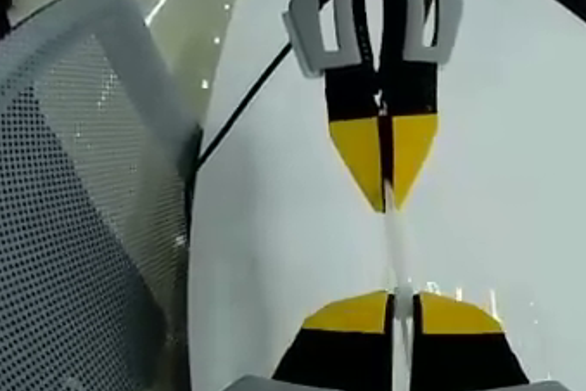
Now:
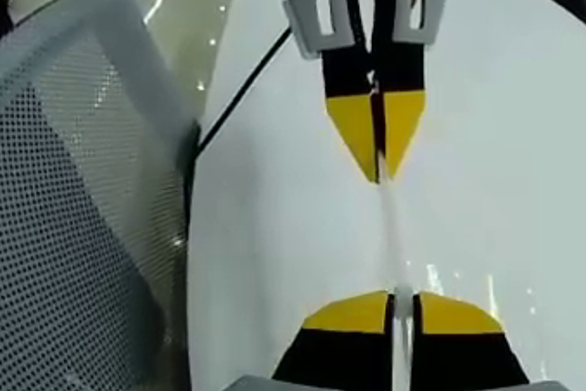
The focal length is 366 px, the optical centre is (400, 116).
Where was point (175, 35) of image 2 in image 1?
[178, 35]
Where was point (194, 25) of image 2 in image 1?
[198, 24]
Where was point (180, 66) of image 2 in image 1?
[183, 66]
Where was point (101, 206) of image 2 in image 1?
[101, 211]
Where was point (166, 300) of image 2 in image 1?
[167, 302]
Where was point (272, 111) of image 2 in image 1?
[275, 114]
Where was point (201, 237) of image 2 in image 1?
[202, 243]
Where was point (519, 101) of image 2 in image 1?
[524, 105]
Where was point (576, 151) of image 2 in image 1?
[581, 157]
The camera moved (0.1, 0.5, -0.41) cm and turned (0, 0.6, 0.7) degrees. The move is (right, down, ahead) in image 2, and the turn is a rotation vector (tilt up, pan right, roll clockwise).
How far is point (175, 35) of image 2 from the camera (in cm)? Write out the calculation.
In image 1: (178, 35)
Lens distortion: too large to triangulate
Depth ≈ 201.1 cm
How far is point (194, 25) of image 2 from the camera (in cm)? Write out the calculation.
In image 1: (198, 24)
Lens distortion: too large to triangulate
Depth ≈ 215.9 cm
